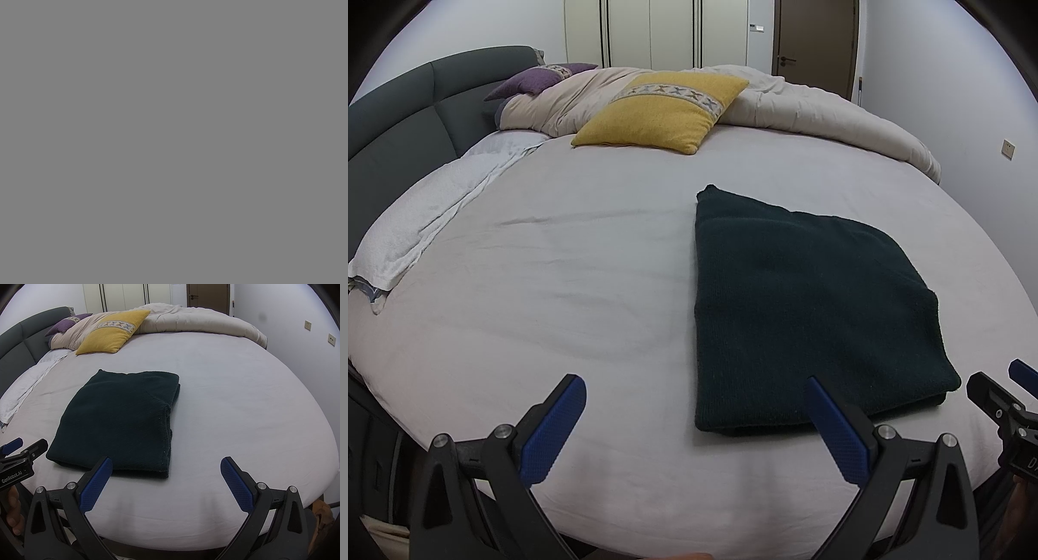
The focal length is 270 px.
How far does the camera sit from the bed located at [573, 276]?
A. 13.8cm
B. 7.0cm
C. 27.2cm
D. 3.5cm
C
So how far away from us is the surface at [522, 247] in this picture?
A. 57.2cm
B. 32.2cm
B
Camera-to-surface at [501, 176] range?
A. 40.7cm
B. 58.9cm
B
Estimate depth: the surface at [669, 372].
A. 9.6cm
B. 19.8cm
B
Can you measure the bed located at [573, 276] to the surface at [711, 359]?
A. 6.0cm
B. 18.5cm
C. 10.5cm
B
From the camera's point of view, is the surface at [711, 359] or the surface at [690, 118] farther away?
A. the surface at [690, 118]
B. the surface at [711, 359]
A
